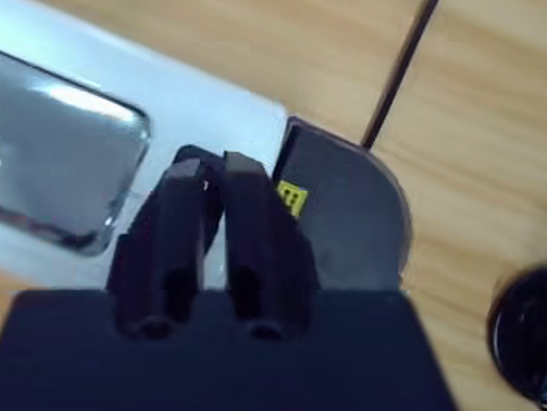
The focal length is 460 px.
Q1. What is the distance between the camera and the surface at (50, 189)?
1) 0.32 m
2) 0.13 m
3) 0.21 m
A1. 2) 0.13 m

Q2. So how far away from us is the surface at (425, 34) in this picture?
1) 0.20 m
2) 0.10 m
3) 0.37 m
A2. 3) 0.37 m

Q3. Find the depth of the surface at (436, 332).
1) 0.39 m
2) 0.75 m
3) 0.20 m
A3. 1) 0.39 m

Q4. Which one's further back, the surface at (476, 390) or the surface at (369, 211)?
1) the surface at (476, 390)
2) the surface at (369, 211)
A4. 1) the surface at (476, 390)

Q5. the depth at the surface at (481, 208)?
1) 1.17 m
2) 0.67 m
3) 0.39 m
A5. 3) 0.39 m

